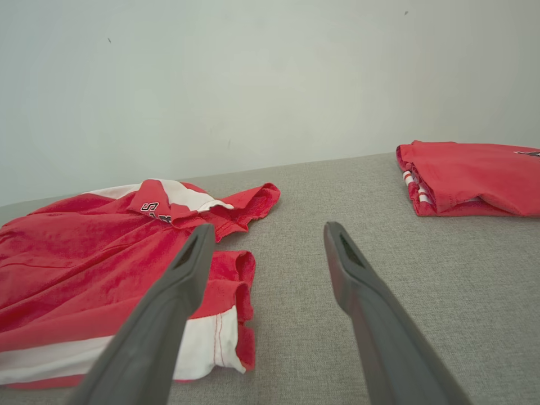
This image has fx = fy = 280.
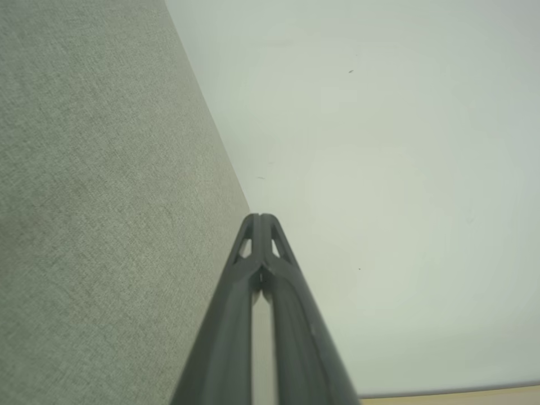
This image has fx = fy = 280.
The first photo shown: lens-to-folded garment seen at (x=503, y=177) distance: 11 in.
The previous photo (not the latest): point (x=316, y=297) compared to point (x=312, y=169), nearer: Point (x=316, y=297).
